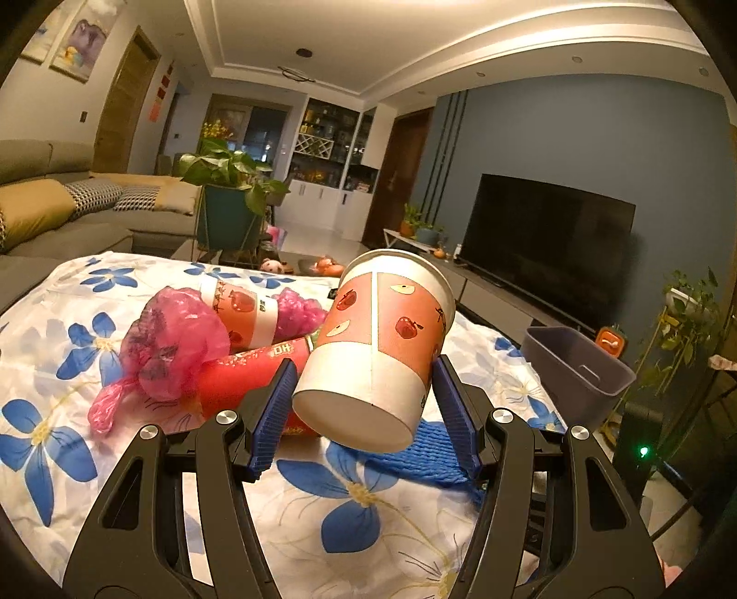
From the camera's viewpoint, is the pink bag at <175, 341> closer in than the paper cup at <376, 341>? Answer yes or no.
No
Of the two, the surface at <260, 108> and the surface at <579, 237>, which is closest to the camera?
The surface at <579, 237>
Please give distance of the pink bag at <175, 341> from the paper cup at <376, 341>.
~13.8 centimetres
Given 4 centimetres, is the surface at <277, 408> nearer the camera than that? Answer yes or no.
No
